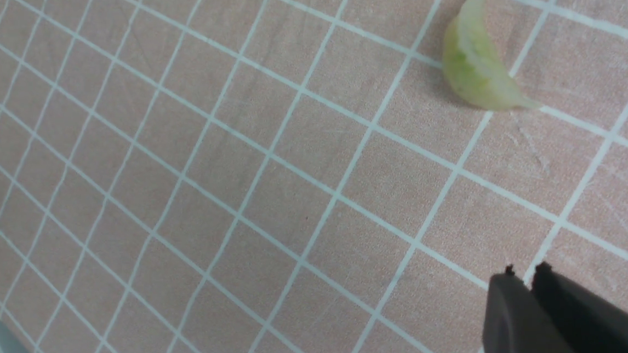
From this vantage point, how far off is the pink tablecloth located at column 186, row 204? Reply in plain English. Estimated at 0.307 metres.
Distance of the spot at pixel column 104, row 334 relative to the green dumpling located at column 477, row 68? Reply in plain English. The distance is about 0.279 metres.
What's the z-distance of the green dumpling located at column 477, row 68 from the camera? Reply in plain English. Maybe 0.212 metres.
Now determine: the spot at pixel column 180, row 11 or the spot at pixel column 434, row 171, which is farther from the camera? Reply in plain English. Farther: the spot at pixel column 180, row 11
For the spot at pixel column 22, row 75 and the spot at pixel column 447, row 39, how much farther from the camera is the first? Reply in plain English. My estimate is 0.176 metres.
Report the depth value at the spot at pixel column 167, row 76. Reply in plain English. Its depth is about 0.327 metres.
